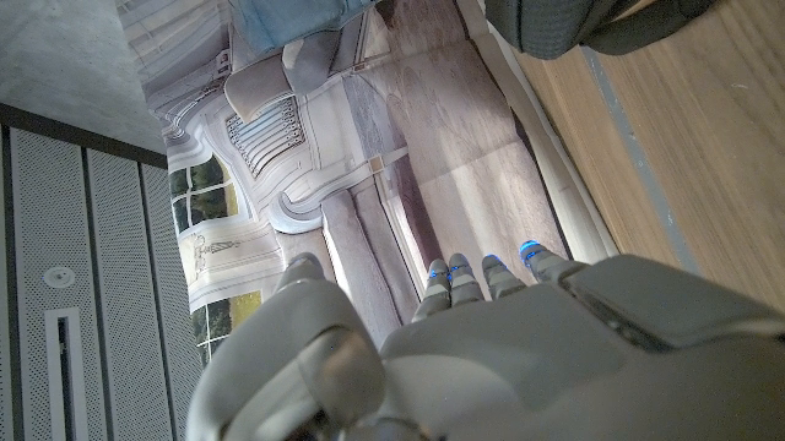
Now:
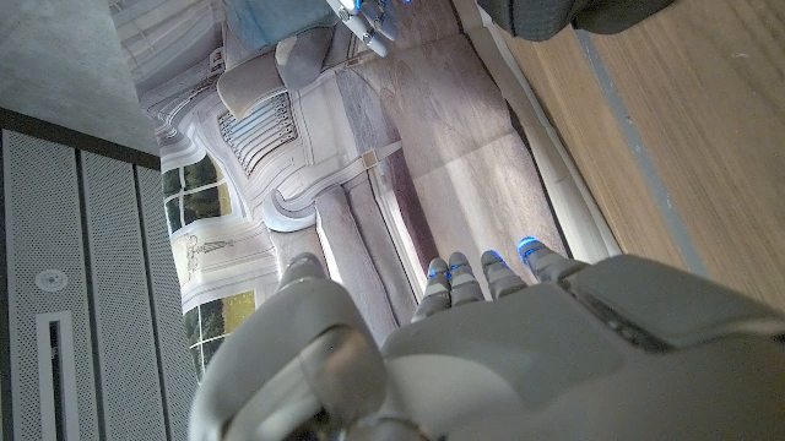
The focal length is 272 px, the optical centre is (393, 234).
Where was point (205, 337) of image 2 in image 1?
[213, 336]
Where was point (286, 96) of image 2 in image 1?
[293, 100]
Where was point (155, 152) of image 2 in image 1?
[161, 151]
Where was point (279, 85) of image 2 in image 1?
[286, 88]
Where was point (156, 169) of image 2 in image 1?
[162, 168]
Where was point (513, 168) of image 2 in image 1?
[517, 176]
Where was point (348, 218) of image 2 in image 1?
[355, 222]
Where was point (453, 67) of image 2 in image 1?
[459, 75]
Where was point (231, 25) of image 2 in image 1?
[237, 26]
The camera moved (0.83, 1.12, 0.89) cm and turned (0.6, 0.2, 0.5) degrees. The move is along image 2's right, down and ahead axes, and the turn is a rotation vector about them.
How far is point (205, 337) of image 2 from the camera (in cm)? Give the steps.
In image 1: (213, 336)
Lens distortion: small, but non-square pixels can throw off triangulation
Depth ≈ 59.3 cm
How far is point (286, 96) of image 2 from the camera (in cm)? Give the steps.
In image 1: (293, 100)
Lens distortion: small, but non-square pixels can throw off triangulation
Depth ≈ 54.2 cm
